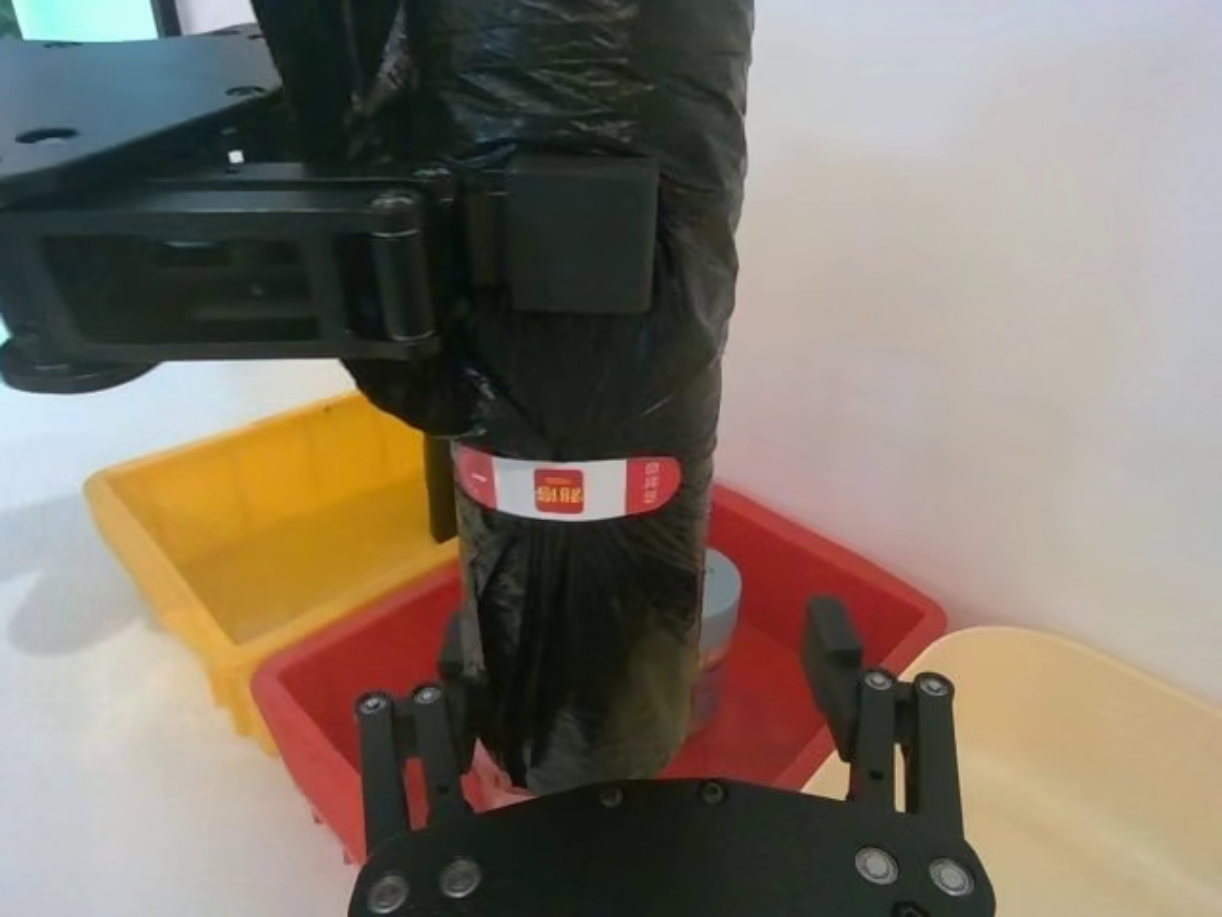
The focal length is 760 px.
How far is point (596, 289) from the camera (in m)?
0.095
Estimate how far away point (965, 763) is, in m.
0.342
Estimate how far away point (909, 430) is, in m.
0.342
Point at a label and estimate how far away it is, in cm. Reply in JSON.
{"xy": [566, 491], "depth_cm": 11.3}
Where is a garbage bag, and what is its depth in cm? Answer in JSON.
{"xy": [583, 602], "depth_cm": 12.3}
